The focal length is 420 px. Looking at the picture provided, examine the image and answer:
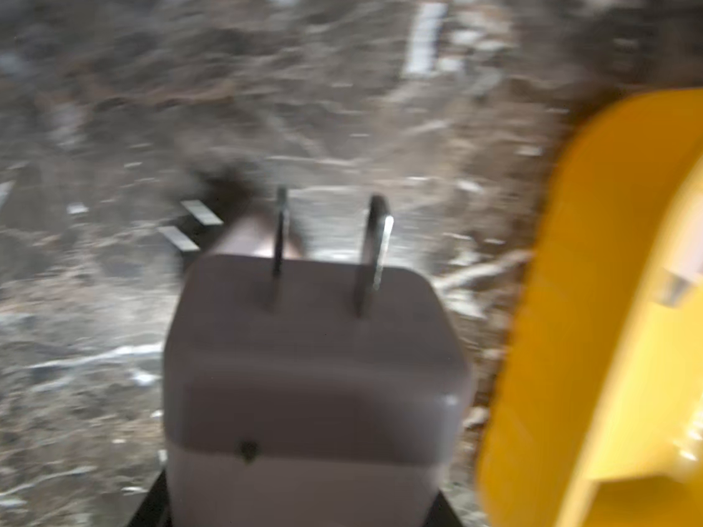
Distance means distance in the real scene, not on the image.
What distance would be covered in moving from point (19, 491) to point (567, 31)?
304 mm

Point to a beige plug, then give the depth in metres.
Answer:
[310, 400], 0.059 metres

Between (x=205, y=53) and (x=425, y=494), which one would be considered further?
(x=205, y=53)

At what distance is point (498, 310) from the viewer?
0.716 ft

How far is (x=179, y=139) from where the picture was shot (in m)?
0.148

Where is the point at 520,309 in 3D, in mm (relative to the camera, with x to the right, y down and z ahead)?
(78, 20, 218)

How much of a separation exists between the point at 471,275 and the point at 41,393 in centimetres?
19.9

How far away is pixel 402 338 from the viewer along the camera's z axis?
0.065 meters

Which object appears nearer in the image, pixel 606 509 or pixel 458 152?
pixel 458 152

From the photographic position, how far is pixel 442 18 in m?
0.160

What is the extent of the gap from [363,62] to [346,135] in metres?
0.026

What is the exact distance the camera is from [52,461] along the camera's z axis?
0.598ft

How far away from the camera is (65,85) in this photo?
0.130 metres

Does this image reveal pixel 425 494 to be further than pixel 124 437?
No

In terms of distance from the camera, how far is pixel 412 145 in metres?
0.175

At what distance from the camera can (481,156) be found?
18.6 cm

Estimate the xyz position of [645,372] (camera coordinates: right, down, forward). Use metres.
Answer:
(0.153, 0.053, 0.257)

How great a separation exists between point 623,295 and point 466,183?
0.067m
